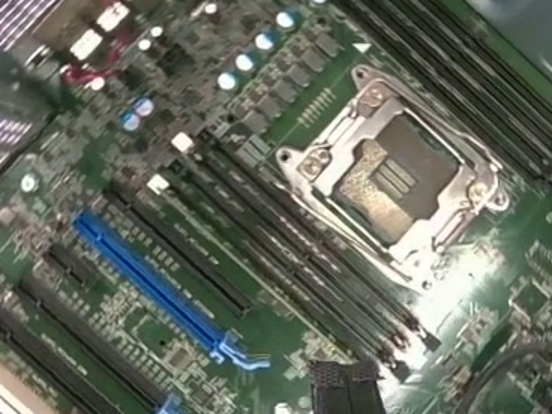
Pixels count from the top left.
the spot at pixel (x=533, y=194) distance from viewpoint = 292 millimeters
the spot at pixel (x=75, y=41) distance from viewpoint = 275 millimeters
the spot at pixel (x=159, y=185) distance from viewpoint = 271 millimeters
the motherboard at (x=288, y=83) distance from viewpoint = 288 millimeters
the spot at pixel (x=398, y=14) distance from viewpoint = 287 millimeters
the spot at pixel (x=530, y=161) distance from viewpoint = 290 millimeters
